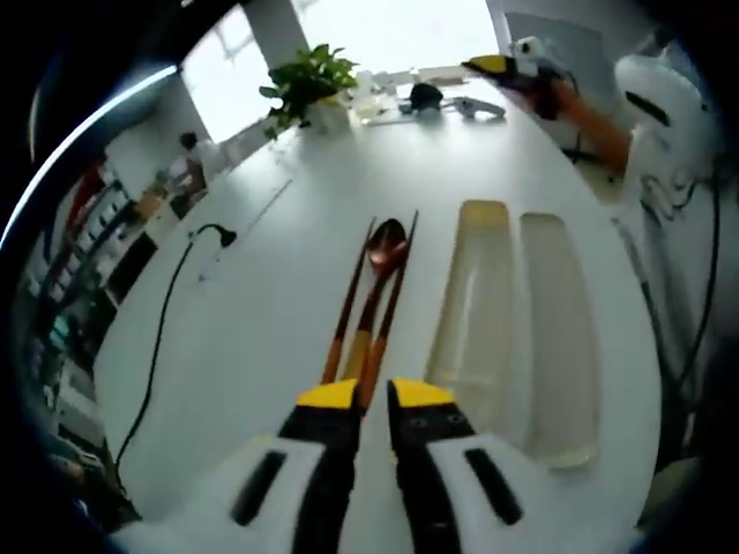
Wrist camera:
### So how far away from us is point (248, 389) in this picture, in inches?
7.2 inches.

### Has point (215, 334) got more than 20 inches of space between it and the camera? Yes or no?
No.

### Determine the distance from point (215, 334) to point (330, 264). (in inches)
6.7 inches.

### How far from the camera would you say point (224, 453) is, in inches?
5.5 inches.

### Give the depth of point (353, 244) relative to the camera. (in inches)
10.8 inches.

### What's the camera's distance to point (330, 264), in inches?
10.3 inches.

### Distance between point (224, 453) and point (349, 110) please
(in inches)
36.5 inches.

